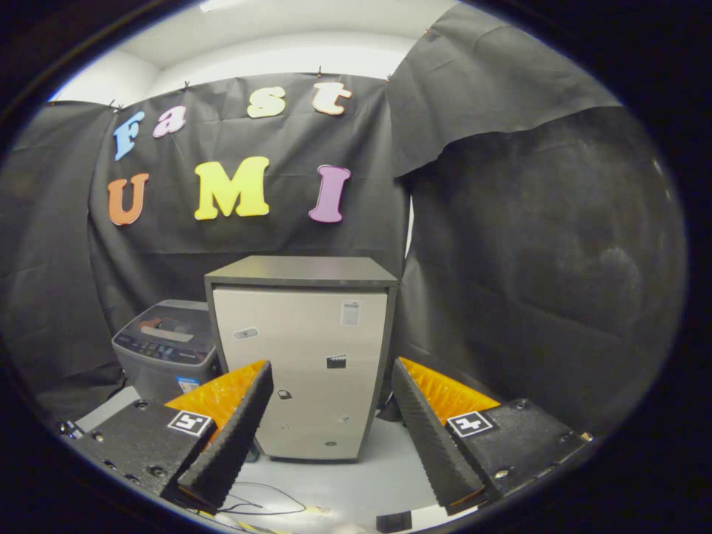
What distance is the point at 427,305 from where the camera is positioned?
3.109ft

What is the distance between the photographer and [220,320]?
46.1cm

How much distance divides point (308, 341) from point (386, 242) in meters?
0.661

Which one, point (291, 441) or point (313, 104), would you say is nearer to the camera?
point (291, 441)

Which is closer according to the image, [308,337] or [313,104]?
[308,337]

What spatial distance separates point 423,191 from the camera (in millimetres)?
900

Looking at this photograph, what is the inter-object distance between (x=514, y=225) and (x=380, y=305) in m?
0.411

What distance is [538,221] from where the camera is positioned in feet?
1.389

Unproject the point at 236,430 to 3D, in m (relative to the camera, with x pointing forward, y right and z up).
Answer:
(0.065, -0.047, -0.077)

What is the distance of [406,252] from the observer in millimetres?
1046

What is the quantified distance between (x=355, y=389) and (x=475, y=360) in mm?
418

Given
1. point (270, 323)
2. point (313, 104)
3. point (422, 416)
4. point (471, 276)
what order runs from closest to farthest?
point (422, 416) < point (270, 323) < point (471, 276) < point (313, 104)

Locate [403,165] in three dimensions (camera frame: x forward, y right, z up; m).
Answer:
(0.918, 0.207, 0.496)

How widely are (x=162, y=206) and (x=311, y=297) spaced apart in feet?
3.332

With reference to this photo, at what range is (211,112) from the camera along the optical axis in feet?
2.552

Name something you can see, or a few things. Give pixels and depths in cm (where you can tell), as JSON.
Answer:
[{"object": "tall grey cabinet", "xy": [302, 349], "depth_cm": 49.6}, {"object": "small grey washing machine", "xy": [168, 349], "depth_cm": 49.6}, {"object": "pale floor", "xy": [368, 475]}]

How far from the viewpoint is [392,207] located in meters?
1.015

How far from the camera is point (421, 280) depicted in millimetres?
982
